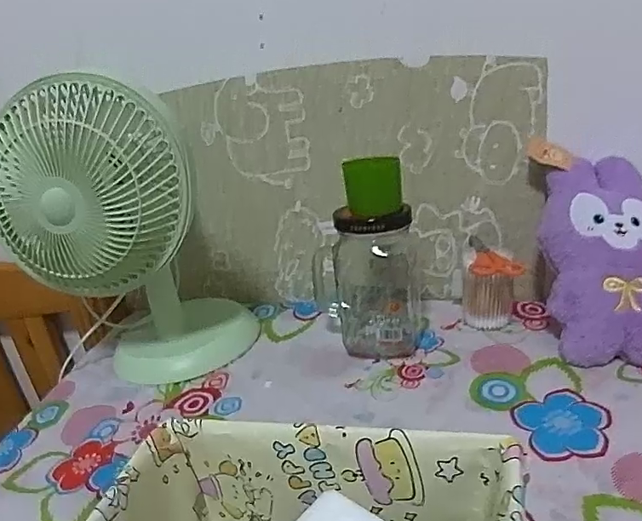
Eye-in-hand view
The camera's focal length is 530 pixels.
How far away does the spot at column 490, row 89 sit from the point where this was shot? (in cm) Number only. Answer: 52.5
how far the spot at column 595, row 19 from the spot at column 396, row 10
(in cm) Number only. Answer: 21.1
i need the depth for the spot at column 396, row 10
(in cm) Number only. Answer: 51.7
The spot at column 490, row 89 from the spot at column 69, row 343, distance? (in cm) Number only. Answer: 70.2
Which one is deeper in the image, the spot at column 335, row 92 or the spot at column 69, row 343? Answer: spot at column 69, row 343
how far is the spot at column 121, row 30 from the spot at column 335, row 92 in real life
(in cm) Number only. Answer: 28.0
Which of these is closer to the viewer: the spot at column 595, row 19 or the spot at column 121, row 30? Answer: spot at column 595, row 19
